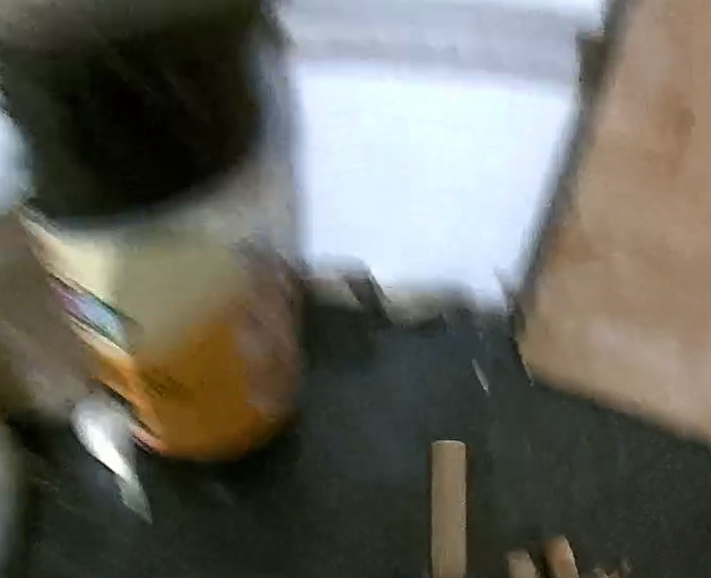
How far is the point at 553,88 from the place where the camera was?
0.17 m

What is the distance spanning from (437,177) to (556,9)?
6.3 cm

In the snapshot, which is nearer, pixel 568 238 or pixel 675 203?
pixel 675 203

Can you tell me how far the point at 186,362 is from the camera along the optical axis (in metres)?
0.14

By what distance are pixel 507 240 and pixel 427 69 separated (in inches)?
2.66

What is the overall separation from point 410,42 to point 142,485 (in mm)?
145

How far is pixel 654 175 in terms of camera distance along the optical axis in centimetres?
15.2

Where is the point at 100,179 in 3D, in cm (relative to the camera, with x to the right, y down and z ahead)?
(-4.4, -2.0, 10.4)

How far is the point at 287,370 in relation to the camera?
17.5cm

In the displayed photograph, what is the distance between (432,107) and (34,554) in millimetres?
172

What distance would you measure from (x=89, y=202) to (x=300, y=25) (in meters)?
0.09

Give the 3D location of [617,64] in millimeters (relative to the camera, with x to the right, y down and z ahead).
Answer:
(62, -58, 142)

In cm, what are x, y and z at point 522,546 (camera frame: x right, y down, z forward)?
(4.6, 7.1, 16.3)

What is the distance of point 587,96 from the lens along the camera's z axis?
17.0cm

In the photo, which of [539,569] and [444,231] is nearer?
[539,569]

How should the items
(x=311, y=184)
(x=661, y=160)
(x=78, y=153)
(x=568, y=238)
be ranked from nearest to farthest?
1. (x=78, y=153)
2. (x=661, y=160)
3. (x=568, y=238)
4. (x=311, y=184)

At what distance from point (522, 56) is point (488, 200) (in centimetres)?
5.0

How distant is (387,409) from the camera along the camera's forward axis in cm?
19.4

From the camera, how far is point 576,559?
16.0 cm

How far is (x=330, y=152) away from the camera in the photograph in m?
0.19

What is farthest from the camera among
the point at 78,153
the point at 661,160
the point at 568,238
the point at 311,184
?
the point at 311,184

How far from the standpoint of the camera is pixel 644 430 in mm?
190

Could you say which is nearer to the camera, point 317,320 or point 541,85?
point 541,85
